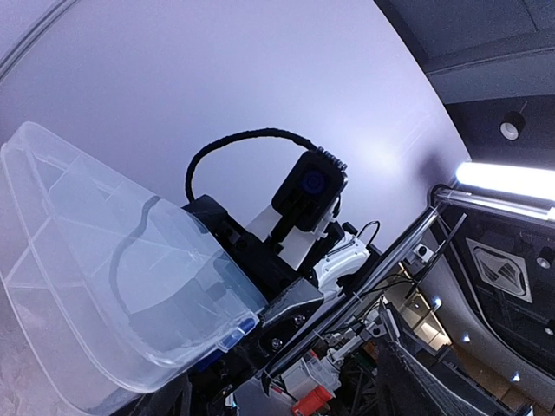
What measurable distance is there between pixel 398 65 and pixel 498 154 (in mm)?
2540

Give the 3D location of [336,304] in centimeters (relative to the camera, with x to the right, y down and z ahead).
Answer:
(15.6, 25.7, 78.4)

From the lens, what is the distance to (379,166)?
75.4 cm

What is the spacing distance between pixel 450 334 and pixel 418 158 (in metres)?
5.922

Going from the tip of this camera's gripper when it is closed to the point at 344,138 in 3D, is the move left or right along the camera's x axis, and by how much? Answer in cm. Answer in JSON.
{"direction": "right", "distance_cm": 15.8}

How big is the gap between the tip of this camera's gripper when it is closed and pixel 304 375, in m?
0.854

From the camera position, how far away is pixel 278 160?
678 millimetres

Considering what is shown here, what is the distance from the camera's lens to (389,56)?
0.709 metres

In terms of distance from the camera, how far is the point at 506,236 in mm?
2970

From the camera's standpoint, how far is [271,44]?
626mm

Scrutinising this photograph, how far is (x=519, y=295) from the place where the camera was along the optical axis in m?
3.000

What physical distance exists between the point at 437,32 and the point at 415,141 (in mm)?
2514

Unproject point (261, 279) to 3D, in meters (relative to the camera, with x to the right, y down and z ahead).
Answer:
(-0.011, 0.047, 0.199)

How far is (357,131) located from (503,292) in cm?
419.1

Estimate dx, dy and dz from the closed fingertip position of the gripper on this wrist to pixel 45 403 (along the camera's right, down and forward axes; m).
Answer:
(-0.244, 0.152, 0.113)

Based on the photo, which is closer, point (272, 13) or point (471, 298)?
point (272, 13)

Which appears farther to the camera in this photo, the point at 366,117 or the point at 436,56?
the point at 436,56

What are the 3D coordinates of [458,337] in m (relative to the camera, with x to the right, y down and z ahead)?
(3.542, 2.542, 4.962)

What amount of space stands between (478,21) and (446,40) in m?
0.474

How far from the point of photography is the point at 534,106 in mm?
1765

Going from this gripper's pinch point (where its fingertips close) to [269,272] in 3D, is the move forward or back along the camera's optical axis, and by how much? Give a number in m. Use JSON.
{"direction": "forward", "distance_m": 0.106}

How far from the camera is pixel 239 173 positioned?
0.661m

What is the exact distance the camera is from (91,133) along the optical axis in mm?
557

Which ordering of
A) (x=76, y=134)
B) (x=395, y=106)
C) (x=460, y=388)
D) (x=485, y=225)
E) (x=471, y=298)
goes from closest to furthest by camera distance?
(x=76, y=134) → (x=395, y=106) → (x=460, y=388) → (x=485, y=225) → (x=471, y=298)

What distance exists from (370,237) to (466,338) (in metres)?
5.747

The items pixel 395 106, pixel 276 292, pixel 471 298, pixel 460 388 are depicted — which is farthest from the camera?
pixel 471 298
